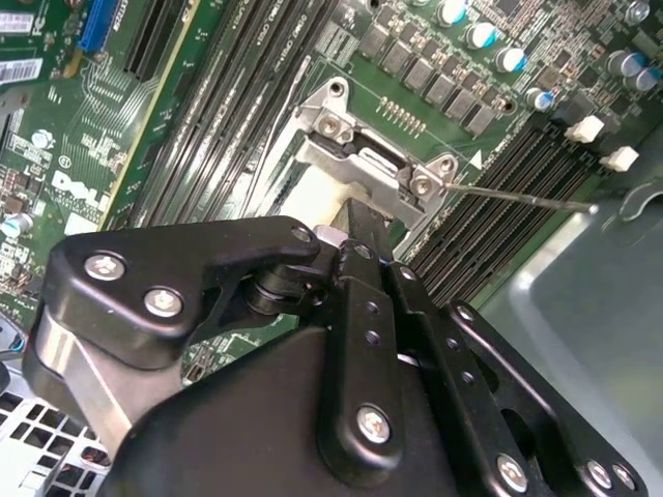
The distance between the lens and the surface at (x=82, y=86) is 16.3 cm.
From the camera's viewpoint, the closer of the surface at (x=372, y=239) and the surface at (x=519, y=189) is the surface at (x=372, y=239).
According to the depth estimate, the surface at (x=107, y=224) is 16.0 cm from the camera.
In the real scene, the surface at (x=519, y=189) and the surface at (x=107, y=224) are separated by 17.3 cm, point to point.
